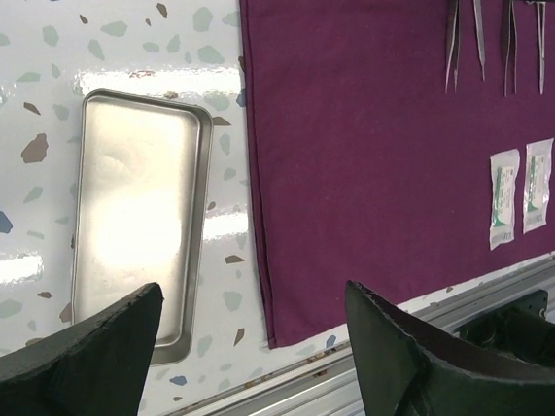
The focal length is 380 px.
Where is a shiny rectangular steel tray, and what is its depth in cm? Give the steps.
Location: (146, 146)
Endpoints: (77, 222), (200, 233)
Span in the image = sqrt((200 - 77)^2 + (233 - 222)^2) = 123 px
True span: about 9.2 cm
Distance from the camera = focal length * true span / span in the image = 380 * 9.2 / 123 = 28.4 cm
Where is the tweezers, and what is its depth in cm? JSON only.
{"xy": [508, 22], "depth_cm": 43.8}
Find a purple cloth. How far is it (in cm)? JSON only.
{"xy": [370, 168], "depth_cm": 38.9}
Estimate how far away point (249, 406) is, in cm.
38.0
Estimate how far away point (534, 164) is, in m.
0.524
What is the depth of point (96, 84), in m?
0.262
